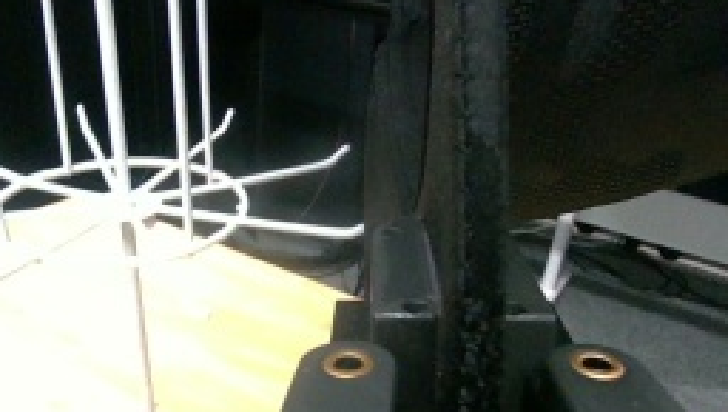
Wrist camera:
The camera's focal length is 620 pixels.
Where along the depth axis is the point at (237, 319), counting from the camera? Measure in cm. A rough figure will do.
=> 53 cm.
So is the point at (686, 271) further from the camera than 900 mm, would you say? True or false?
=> True.
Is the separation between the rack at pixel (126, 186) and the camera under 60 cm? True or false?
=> True.
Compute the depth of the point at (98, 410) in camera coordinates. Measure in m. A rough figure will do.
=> 0.42 m.
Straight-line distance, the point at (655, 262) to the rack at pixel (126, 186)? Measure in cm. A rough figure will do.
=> 215 cm.
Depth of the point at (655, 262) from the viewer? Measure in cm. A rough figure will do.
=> 210 cm.
